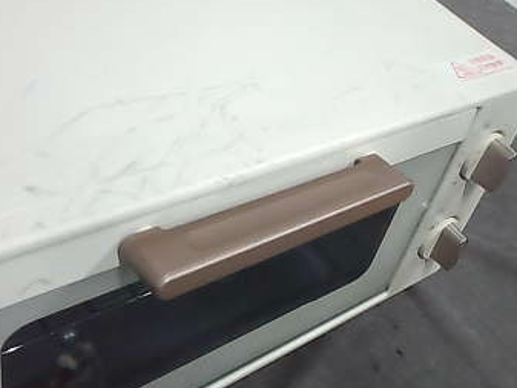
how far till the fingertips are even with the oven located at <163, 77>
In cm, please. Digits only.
20.2
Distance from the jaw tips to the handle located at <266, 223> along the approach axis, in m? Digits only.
0.151
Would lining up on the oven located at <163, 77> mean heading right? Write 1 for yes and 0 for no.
0
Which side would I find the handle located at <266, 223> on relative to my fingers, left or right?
left
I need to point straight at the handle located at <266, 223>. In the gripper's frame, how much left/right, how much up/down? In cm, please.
left 3.7, down 3.5
